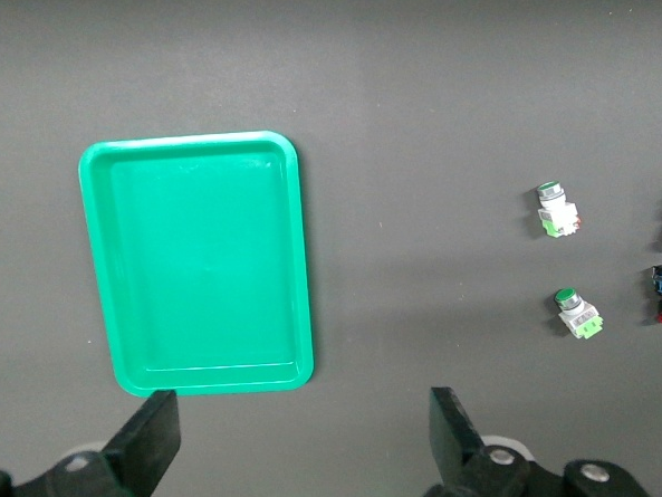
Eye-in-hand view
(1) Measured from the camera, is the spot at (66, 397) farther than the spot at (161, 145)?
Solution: Yep
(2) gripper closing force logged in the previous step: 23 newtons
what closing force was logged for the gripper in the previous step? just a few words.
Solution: 23 newtons
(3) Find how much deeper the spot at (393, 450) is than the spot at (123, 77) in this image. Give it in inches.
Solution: About 3.6 in
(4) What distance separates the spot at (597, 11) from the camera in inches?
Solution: About 19.7 in
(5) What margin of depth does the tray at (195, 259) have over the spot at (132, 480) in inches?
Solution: About 17.6 in
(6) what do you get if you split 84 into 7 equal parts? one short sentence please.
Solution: each part would be 12.
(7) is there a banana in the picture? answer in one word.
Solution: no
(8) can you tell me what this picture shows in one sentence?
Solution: an empty green tray sits on a grey surface with a couple of small white and green objects off to the right, part of another at the edge, and black gripper parts along the bottom.
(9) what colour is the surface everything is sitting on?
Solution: dark grey
